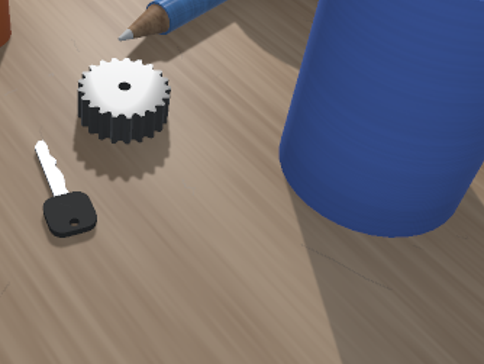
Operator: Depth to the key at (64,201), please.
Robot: 28 cm
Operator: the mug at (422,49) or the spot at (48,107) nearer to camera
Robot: the mug at (422,49)
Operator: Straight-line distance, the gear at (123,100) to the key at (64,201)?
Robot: 6 cm
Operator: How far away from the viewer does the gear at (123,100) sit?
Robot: 31 cm
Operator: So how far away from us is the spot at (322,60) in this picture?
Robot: 26 cm
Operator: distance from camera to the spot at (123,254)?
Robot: 27 cm
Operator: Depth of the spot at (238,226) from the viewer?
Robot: 29 cm
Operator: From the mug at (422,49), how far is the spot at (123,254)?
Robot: 13 cm
